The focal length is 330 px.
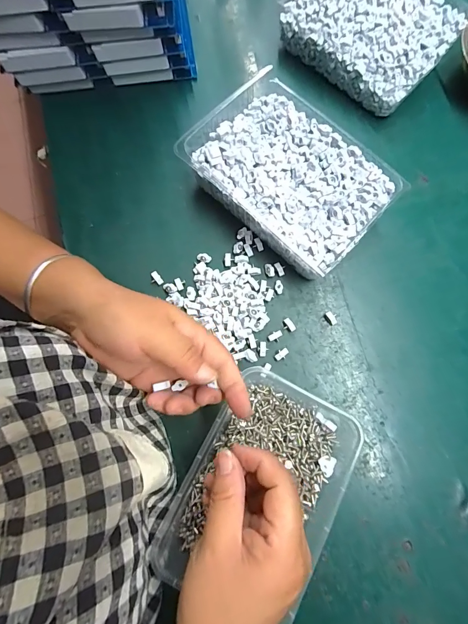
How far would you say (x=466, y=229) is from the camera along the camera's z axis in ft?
1.082

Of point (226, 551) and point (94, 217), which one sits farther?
point (94, 217)

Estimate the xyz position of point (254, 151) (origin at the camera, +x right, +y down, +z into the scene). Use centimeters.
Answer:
(2.0, -15.5, 30.3)

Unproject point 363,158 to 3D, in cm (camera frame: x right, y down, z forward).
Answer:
(12.3, -14.7, 29.7)

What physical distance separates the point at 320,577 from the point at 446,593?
0.105 metres

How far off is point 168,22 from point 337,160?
206mm

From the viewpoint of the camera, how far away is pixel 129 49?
318 millimetres

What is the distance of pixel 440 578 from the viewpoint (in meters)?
0.282

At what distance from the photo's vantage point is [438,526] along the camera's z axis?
0.945 feet

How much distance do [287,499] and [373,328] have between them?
0.186m

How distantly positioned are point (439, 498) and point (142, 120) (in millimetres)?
482

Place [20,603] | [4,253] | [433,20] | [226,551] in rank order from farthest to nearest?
[433,20]
[4,253]
[226,551]
[20,603]

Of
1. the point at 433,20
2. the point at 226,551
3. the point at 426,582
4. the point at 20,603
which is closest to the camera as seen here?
the point at 20,603

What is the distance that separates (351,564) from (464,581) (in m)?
0.095

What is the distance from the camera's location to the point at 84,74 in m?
0.342

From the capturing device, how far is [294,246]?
0.289m

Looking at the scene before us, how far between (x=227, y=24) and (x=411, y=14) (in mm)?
210

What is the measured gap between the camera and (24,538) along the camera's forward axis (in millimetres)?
160

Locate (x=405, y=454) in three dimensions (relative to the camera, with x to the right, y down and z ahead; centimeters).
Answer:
(15.6, 12.7, 29.9)

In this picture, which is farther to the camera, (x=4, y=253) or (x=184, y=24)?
(x=184, y=24)

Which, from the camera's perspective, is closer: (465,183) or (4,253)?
(4,253)

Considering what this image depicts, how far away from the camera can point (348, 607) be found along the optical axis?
282mm

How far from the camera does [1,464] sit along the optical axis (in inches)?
6.83
